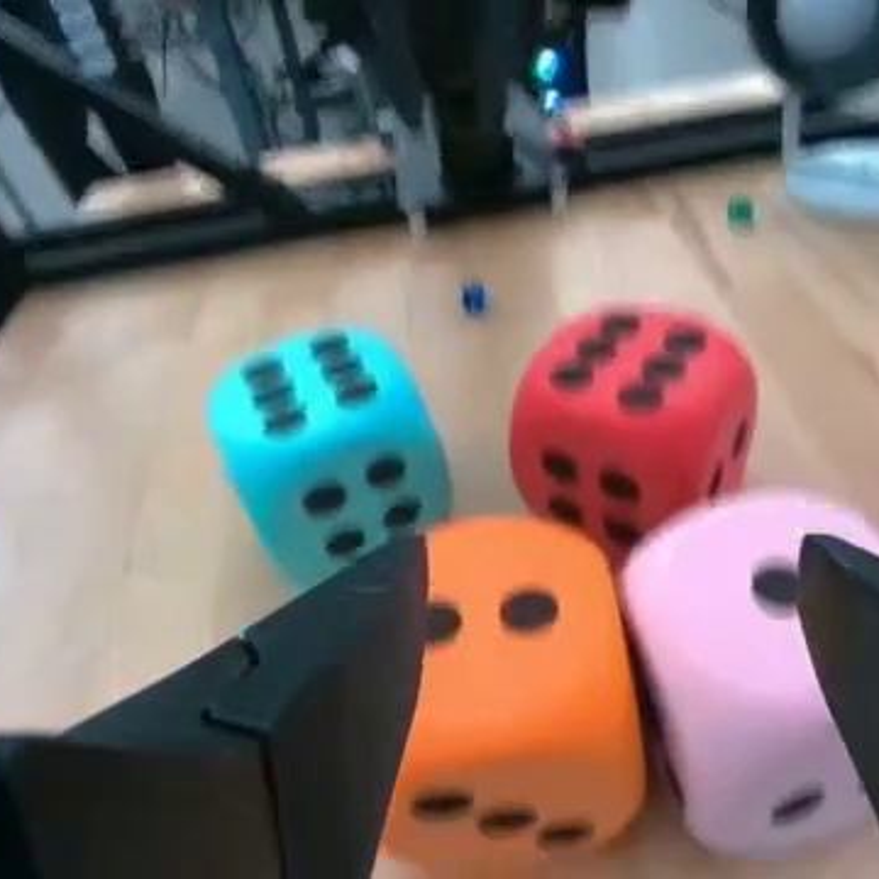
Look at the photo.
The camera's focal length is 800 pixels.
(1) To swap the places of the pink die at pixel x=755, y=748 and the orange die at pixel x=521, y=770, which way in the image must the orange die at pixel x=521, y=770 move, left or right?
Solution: Right.
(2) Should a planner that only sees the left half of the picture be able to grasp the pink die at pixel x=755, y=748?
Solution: No.
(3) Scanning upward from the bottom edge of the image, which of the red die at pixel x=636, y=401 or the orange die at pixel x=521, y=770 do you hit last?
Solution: The red die.
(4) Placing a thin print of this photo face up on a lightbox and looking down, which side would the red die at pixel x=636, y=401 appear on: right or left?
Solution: Right.
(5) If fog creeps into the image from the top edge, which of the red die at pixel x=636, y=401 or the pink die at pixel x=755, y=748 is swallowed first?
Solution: The red die.
